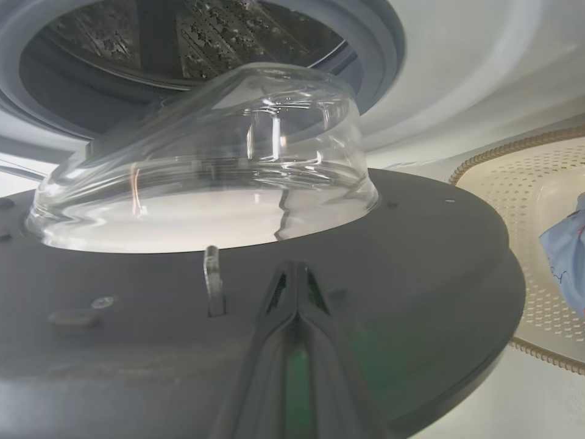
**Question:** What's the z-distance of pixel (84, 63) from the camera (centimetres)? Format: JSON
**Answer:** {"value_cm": 27.2}

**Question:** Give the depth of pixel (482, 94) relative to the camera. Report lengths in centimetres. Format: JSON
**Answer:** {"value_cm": 31.2}

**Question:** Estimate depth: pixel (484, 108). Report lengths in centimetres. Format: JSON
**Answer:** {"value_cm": 34.4}

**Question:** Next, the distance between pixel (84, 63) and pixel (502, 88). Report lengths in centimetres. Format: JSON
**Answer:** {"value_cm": 39.0}

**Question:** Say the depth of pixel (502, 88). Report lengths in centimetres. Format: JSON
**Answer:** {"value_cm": 29.8}

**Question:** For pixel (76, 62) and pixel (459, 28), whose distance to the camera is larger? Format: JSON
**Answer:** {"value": "pixel (76, 62)"}

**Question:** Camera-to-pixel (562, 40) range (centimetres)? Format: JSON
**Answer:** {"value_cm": 21.9}

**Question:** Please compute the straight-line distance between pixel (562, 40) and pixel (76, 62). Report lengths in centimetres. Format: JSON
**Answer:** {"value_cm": 38.6}

